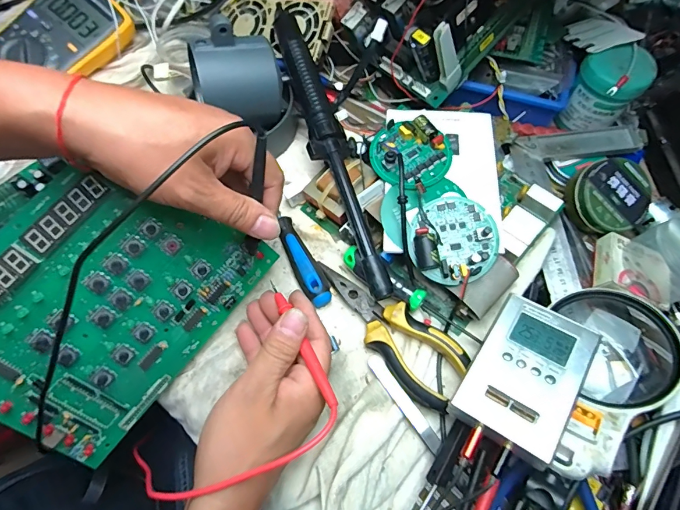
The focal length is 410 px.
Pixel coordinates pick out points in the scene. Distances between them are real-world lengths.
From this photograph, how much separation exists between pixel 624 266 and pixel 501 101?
0.627 feet

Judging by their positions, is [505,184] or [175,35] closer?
[505,184]

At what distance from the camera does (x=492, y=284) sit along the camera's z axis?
32.9 centimetres

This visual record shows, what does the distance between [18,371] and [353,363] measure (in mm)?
241

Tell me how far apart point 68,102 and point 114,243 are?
11.8 cm

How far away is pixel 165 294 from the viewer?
32.3cm

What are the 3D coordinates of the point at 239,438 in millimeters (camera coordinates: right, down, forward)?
(-61, 111, 248)

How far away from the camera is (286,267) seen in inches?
14.95

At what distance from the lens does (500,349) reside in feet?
0.973

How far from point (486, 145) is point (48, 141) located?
331mm

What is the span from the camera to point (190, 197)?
0.246 metres

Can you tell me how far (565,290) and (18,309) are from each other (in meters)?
0.425

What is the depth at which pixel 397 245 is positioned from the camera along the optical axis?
0.343 metres

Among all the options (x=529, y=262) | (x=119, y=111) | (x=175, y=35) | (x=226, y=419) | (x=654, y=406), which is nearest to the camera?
(x=119, y=111)

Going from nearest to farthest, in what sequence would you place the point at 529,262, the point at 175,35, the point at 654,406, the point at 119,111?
the point at 119,111 → the point at 654,406 → the point at 529,262 → the point at 175,35

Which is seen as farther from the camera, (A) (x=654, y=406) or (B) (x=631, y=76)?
(B) (x=631, y=76)

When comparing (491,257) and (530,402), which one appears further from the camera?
(491,257)

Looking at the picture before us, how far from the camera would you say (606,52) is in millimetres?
383

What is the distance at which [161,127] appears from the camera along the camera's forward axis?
231mm

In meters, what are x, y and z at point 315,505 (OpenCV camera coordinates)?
(-0.017, 0.181, 0.296)

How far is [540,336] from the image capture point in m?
0.300

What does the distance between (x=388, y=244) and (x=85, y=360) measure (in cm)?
25.0

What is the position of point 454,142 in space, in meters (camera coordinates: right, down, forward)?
(0.104, -0.102, 0.371)
